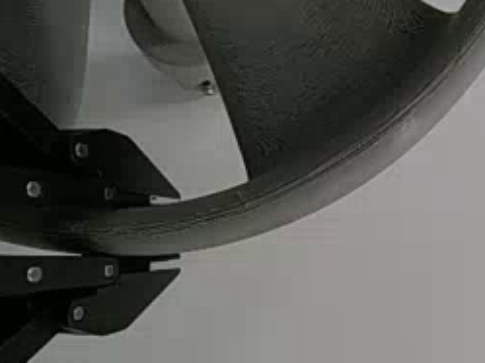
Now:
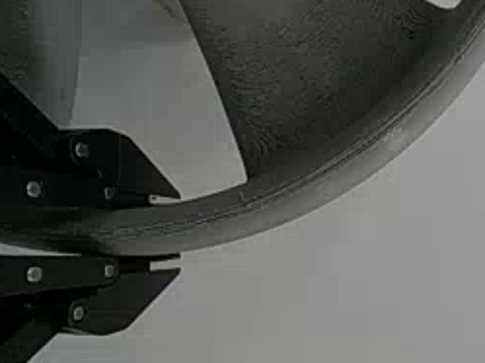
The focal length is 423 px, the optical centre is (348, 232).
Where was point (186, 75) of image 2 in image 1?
[191, 129]
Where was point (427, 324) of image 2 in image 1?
[382, 315]
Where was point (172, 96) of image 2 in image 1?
[180, 146]
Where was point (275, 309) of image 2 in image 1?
[265, 308]
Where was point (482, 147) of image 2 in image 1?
[417, 180]
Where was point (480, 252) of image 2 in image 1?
[419, 258]
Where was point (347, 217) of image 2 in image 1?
[319, 235]
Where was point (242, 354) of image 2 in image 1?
[239, 345]
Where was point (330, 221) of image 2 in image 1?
[305, 238]
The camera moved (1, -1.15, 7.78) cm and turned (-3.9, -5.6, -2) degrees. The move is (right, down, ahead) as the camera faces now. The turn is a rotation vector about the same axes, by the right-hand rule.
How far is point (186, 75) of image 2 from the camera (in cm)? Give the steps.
In image 1: (191, 129)
Lens distortion: small
Without the rotation = (191, 129) rotated by (3.9, 5.6, 2) degrees = (238, 97)
Parallax in x = 238 - 186 = 52 px
Pixels from centre = 238 - 348 = -110 px
Depth = (focal length × move right - pixels from centre × move ahead) / parallax = (423 × 1 - (-110) × 7.78) / 52 = (423 - (-855.8)) / 52 = 1278.8 / 52 = 24.6 cm
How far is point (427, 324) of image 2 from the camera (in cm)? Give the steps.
In image 1: (382, 315)
Lens distortion: small
Without the rotation = (382, 315) rotated by (3.9, 5.6, 2) degrees = (421, 288)
Parallax in y = 288 - 324 = -36 px
Pixels from centre = 288 - 232 = 56 px
Depth = (focal length × move down - pixels from centre × move ahead) / parallax = (423 × (-1.15) - 56 × 7.78) / (-36) = (-486.45 - 435.68) / (-36) = -922.13 / (-36) = 25.6 cm
